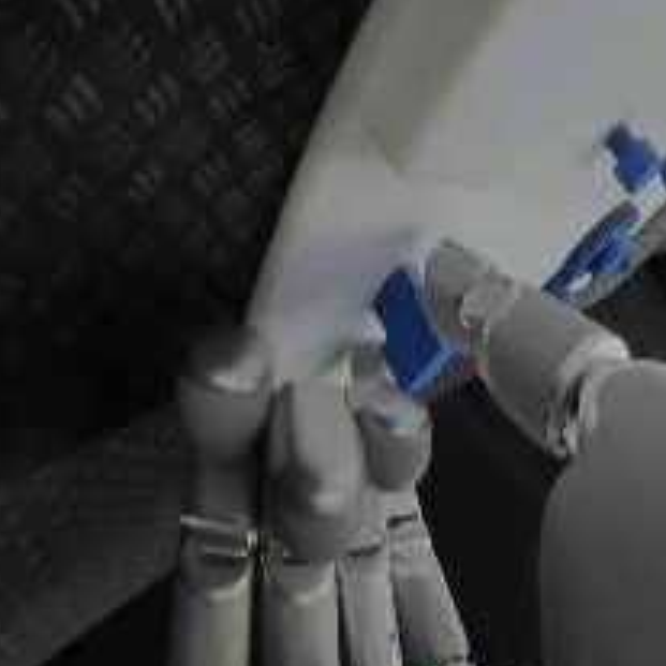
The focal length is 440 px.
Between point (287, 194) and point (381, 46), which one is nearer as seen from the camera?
point (381, 46)

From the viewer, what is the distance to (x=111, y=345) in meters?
0.082

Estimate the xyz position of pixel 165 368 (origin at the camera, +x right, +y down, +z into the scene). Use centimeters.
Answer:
(-3.9, 0.5, 10.0)

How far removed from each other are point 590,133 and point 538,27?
58 mm

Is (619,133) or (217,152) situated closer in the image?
(217,152)

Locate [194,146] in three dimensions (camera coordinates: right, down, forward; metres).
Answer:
(-0.022, -0.022, 0.065)

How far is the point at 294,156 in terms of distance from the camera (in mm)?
80

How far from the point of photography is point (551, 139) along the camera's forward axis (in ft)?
0.289

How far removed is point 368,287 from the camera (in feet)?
0.423

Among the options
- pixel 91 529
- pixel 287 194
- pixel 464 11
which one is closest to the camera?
pixel 464 11

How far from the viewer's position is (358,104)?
0.226ft

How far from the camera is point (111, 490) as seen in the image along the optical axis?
11.7 centimetres

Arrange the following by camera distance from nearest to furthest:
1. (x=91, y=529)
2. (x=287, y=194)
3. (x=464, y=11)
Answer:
1. (x=464, y=11)
2. (x=287, y=194)
3. (x=91, y=529)

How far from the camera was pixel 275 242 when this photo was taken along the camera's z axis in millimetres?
92

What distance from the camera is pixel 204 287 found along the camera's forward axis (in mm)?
91

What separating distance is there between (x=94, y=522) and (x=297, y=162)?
10.2cm

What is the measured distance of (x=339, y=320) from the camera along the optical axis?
136mm

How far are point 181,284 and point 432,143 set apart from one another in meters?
0.051

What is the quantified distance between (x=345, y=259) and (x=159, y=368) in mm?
48

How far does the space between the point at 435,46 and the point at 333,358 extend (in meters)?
0.107

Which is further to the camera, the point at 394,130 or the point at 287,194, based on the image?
the point at 287,194

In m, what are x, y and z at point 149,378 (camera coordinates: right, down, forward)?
(-0.042, 0.007, 0.097)

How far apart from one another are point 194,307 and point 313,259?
0.090 feet
